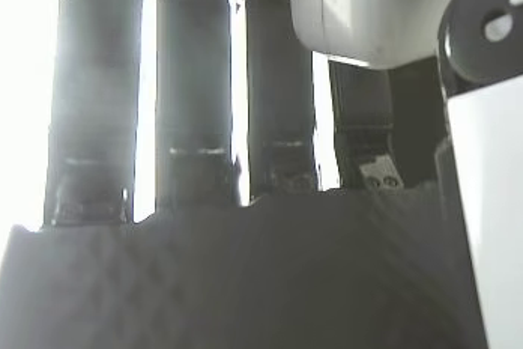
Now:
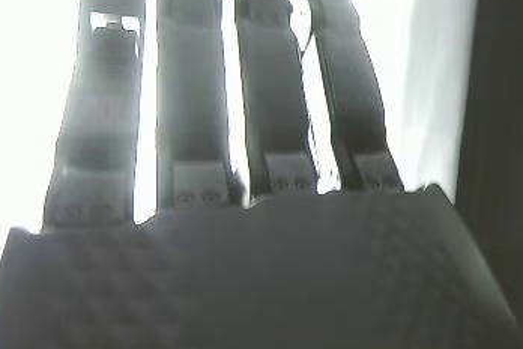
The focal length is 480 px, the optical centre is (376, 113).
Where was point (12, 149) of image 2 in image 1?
out of view
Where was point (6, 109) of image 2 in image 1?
out of view
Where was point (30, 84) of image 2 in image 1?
out of view
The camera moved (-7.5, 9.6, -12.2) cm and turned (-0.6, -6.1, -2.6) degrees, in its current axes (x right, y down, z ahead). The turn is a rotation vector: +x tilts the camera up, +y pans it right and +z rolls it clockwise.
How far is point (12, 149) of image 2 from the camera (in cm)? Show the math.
In image 1: out of view, so can't triangulate
Estimated depth: about 39.0 cm
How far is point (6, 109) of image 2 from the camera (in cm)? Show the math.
In image 1: out of view, so can't triangulate
Estimated depth: about 38.4 cm
